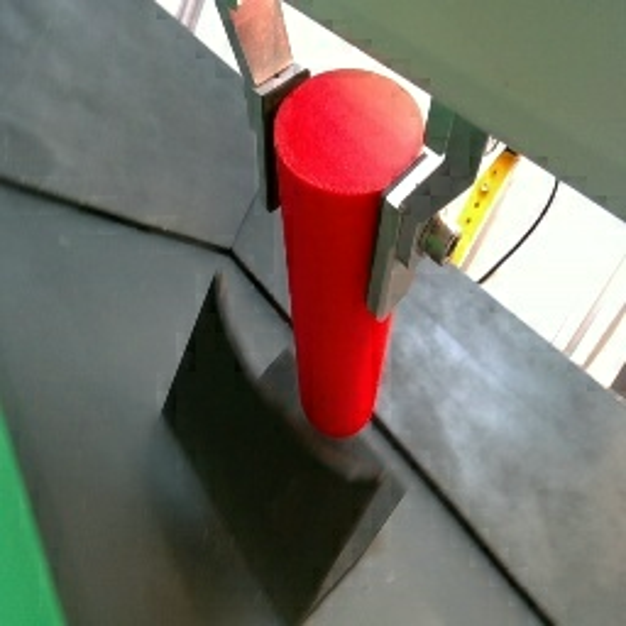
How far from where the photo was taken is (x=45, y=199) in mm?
332

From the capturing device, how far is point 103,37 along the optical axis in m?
0.381

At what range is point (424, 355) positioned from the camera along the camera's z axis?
0.425 m

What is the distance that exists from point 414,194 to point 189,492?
162mm

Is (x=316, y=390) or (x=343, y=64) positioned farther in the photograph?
(x=343, y=64)

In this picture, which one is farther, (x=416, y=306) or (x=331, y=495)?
(x=416, y=306)

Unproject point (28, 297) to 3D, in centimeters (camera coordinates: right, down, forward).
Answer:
(-17.1, -0.9, 23.3)

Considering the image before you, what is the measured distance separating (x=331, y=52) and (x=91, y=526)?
75.2 cm

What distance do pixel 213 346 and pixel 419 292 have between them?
32.4 cm

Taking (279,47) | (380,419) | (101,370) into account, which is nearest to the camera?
(279,47)

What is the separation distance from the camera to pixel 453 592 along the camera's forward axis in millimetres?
269

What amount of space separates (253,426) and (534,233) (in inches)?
19.69

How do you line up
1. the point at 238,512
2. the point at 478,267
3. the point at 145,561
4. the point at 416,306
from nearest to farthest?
the point at 145,561, the point at 238,512, the point at 416,306, the point at 478,267

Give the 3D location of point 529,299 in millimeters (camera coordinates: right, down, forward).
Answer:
(311, -17, 528)

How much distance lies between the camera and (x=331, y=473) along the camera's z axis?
16.9cm

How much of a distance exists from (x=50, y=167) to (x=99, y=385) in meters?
0.201

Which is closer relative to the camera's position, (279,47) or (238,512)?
(279,47)

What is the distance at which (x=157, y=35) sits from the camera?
43.7cm

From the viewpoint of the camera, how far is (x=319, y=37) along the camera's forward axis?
0.759m

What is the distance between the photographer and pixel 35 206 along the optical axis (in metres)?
0.315

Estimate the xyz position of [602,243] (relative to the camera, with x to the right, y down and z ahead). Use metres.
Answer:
(0.382, -0.070, 0.487)

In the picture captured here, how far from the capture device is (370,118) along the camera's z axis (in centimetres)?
12.5

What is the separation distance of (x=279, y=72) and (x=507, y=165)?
1.648 feet
